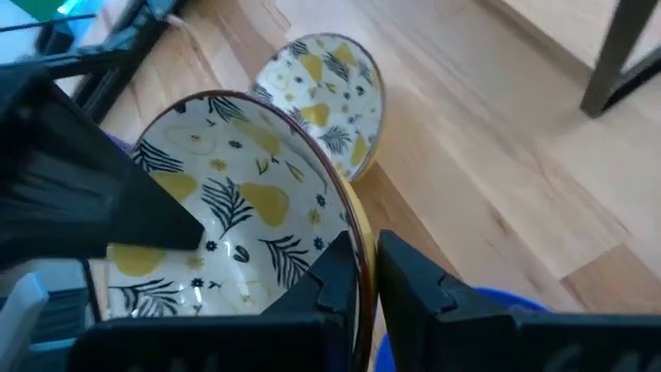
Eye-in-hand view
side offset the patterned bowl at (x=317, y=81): left 0.03 m
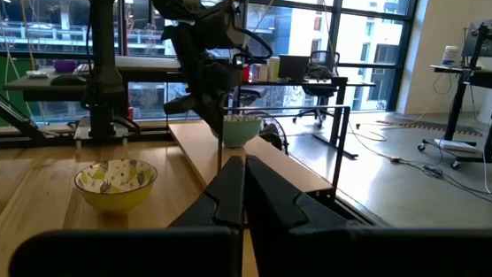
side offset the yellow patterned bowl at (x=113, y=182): left 0.19 m
